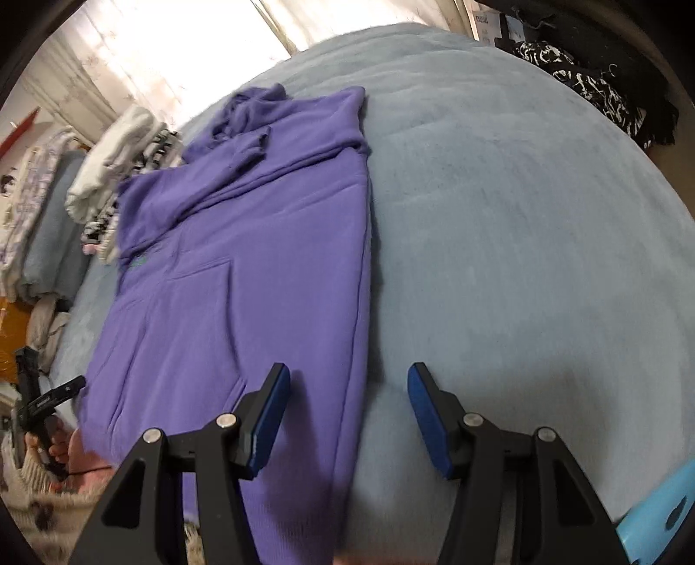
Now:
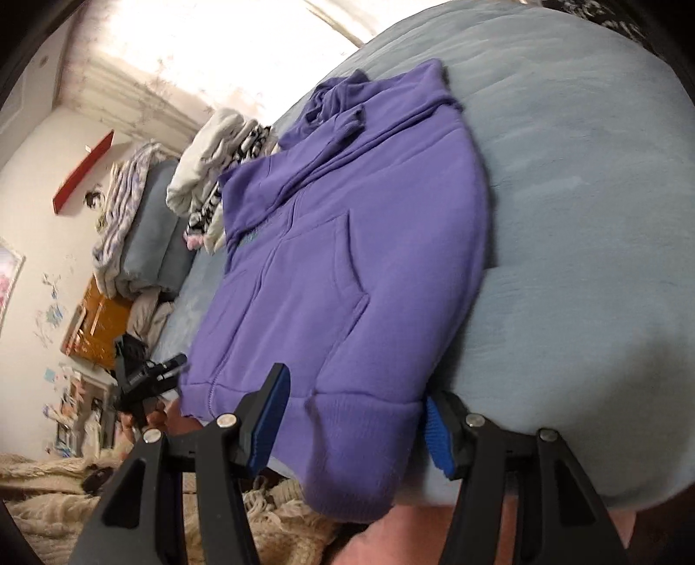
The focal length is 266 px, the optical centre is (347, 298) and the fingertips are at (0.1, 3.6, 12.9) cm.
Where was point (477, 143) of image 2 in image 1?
[374, 204]
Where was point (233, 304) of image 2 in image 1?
[123, 341]
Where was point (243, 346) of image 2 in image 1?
[134, 398]
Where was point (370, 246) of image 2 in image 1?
[249, 314]
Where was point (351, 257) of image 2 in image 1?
[229, 324]
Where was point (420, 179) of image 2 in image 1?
[304, 243]
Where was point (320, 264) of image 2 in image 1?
[201, 322]
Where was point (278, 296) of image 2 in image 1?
[163, 346]
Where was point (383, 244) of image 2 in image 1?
[262, 316]
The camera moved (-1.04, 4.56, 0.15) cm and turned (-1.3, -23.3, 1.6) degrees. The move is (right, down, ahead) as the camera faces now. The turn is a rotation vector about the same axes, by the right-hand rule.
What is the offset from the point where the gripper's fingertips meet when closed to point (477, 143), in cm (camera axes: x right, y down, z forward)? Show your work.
In image 1: (374, 204)
Lens distortion: too large to triangulate
Depth ≈ 16.9 cm
Right of the camera ≈ 10.5 cm
Down from the camera ≈ -12.6 cm
From the fingertips = (right, down, depth) − fingertips = (10.5, -12.6, 16.9) − (0.1, 3.6, 12.9) = (10.4, -16.2, 4.0) cm
Would closing now pinch that exact spot? no
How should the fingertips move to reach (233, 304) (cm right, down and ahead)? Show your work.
In image 1: (123, 341)
Lens distortion: too large to triangulate
Depth ≈ 33.4 cm
Right of the camera ≈ -15.3 cm
Down from the camera ≈ 0.8 cm
From the fingertips = (right, down, depth) − fingertips = (-15.3, 0.8, 33.4) − (0.1, 3.6, 12.9) = (-15.4, -2.8, 20.5) cm
Would closing now pinch that exact spot? no
